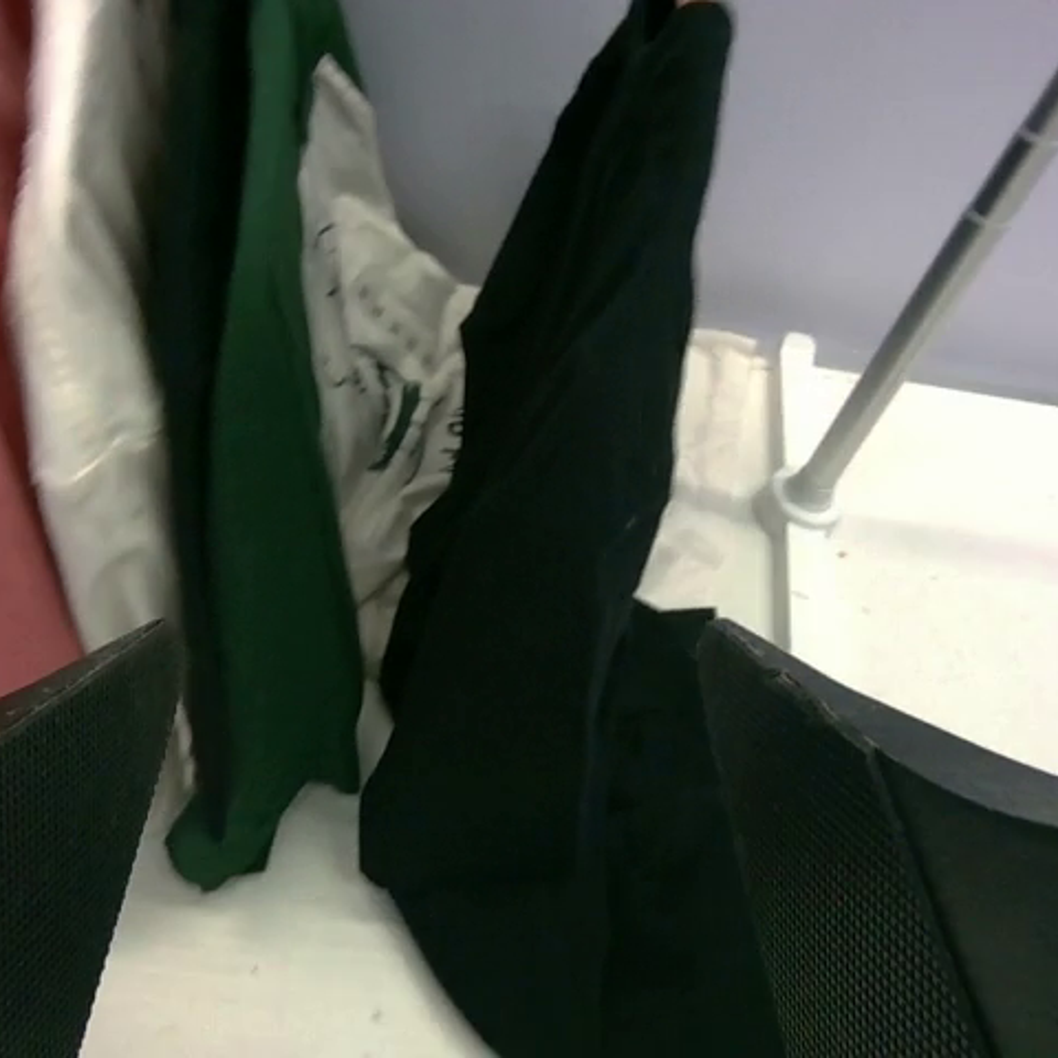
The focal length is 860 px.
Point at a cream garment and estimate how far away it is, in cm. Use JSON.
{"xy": [100, 49], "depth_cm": 24.3}
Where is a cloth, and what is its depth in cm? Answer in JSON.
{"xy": [285, 622], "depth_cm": 32.4}
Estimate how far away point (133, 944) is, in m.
0.408
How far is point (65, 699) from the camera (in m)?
0.106
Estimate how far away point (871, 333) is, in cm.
77.0
